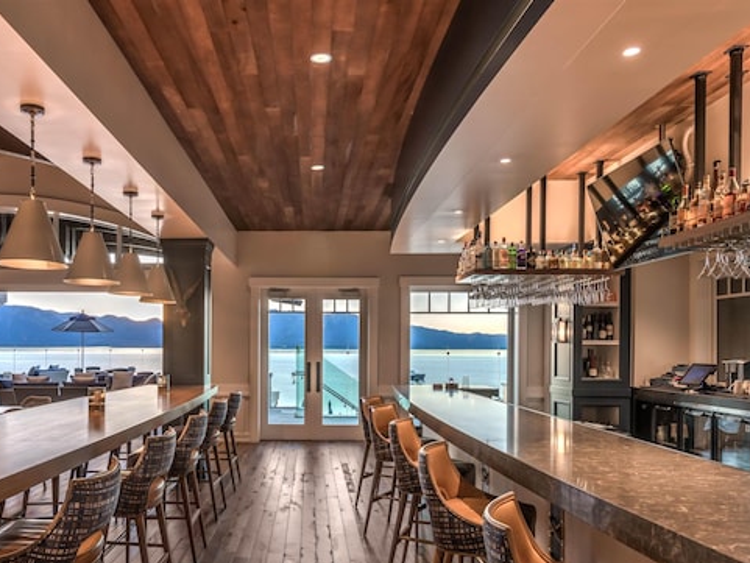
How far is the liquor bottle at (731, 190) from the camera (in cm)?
287.2
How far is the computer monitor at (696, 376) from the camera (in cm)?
570.7
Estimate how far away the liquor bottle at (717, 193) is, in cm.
295.5
